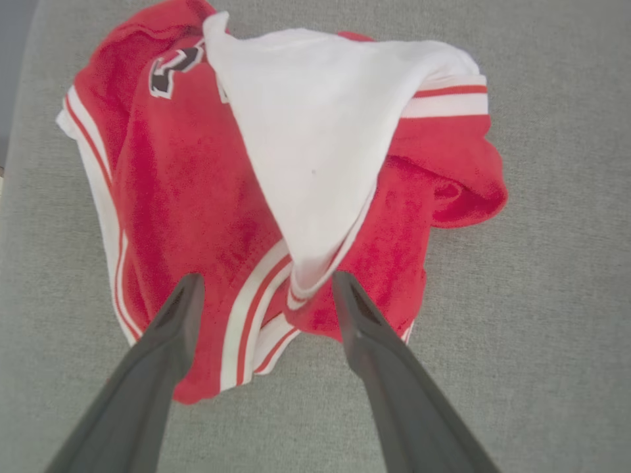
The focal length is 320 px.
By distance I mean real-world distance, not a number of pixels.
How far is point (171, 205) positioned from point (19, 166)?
12.2 centimetres

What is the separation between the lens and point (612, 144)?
243mm

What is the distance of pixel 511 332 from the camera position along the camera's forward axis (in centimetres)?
21.6

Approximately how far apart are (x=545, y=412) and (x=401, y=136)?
0.202 m

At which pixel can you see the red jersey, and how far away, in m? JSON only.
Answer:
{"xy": [183, 184], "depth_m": 0.146}

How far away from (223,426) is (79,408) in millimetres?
84

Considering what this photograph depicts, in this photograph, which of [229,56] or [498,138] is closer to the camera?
[229,56]

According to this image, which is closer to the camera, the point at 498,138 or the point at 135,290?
the point at 135,290

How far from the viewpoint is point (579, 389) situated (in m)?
0.225

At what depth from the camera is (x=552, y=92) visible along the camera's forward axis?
0.772ft

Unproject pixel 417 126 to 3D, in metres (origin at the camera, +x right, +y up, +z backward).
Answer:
(0.045, 0.049, -0.150)

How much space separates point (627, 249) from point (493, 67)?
15.4cm

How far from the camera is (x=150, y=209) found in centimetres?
14.4

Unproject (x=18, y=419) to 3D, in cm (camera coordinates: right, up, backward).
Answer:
(-17.3, -10.8, -16.4)

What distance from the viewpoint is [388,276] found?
0.159m

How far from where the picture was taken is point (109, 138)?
0.150 meters

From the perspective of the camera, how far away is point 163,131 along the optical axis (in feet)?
0.476

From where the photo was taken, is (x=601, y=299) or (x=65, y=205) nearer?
(x=65, y=205)
